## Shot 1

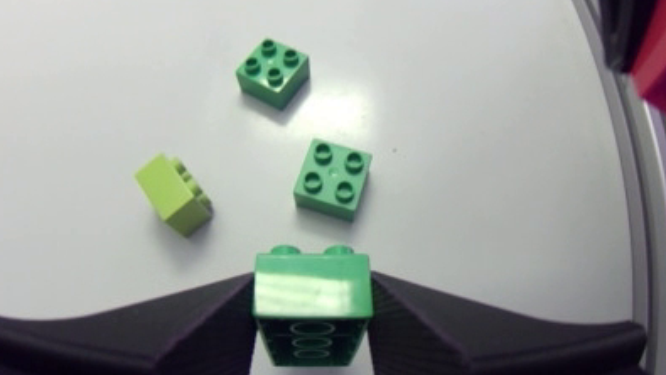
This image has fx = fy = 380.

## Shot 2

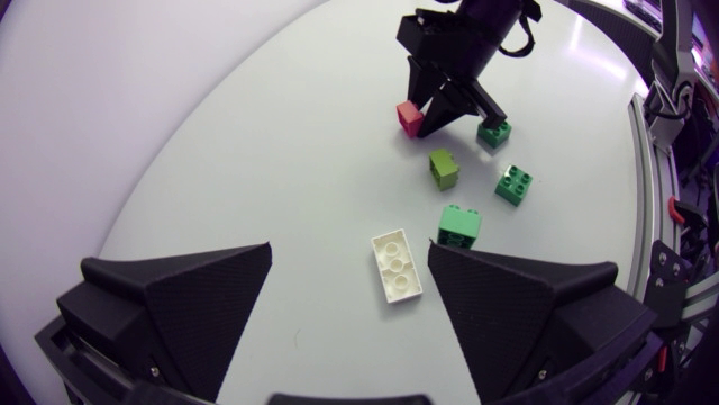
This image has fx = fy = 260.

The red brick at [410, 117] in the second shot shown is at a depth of twenty-eight centimetres.
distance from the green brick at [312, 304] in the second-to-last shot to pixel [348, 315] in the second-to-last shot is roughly one centimetre
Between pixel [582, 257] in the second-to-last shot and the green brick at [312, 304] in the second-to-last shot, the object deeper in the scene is pixel [582, 257] in the second-to-last shot.
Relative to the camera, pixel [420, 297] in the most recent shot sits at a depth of twenty-one centimetres.
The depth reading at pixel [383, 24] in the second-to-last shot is twenty-five centimetres.
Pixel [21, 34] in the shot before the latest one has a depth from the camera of twenty-six centimetres.
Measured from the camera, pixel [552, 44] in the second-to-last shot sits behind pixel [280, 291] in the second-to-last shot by fifteen centimetres.
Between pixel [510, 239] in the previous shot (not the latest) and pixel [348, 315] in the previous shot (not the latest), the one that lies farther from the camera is pixel [510, 239] in the previous shot (not the latest).
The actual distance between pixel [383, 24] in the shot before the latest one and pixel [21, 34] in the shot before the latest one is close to thirty-four centimetres.
